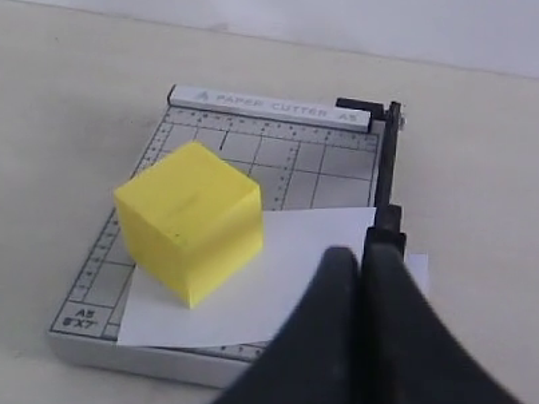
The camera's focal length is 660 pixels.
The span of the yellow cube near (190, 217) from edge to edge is 8.9cm.
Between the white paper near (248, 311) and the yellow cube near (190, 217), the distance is 7.1cm.
